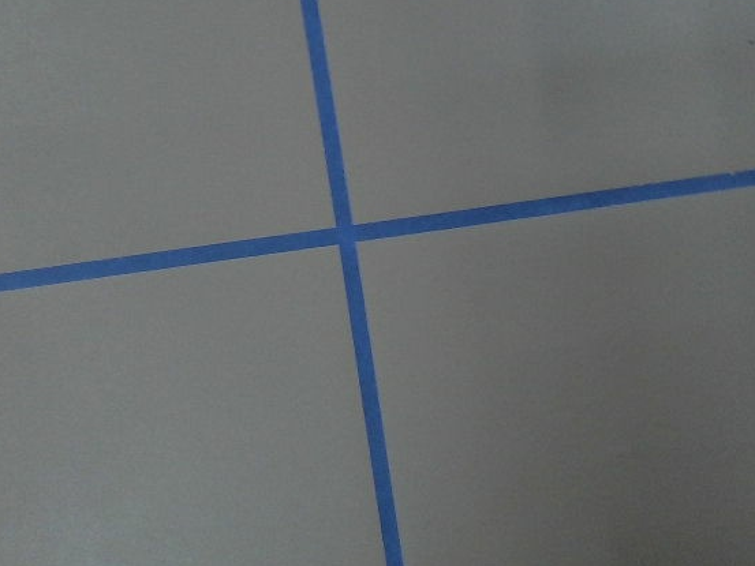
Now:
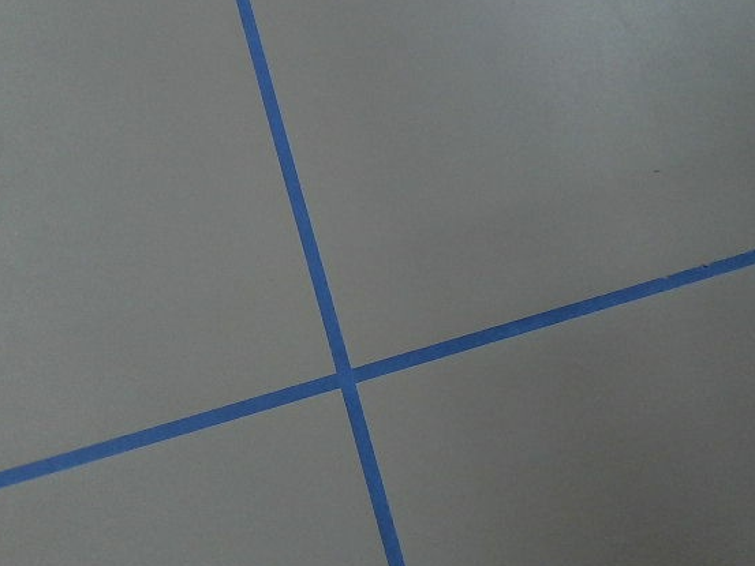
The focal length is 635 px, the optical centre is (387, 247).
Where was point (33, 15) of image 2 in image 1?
out of view
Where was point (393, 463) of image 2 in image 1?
[385, 330]
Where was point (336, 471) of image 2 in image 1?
[322, 329]
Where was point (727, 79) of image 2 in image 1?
out of view
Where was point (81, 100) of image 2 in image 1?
out of view
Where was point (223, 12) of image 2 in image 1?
out of view
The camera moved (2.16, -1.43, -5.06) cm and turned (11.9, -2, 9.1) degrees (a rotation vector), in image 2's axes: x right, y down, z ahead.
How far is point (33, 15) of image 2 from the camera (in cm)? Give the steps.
In image 1: out of view, so can't triangulate
Depth ~ 47.2 cm
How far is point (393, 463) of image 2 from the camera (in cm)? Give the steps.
In image 1: (385, 330)
Lens distortion: small
Without the rotation = (385, 330) rotated by (-11.9, 2, -9.1) degrees = (432, 467)
Parallax in x = 432 - 393 = 39 px
Pixels from centre = 432 - 387 = 45 px
Depth = (focal length * move right - pixels from centre * move ahead) / parallax = (635 * 2.16 - 45 * (-5.06)) / 39 = (1371.6 - (-227.7)) / 39 = 1599.3 / 39 = 41.0 cm
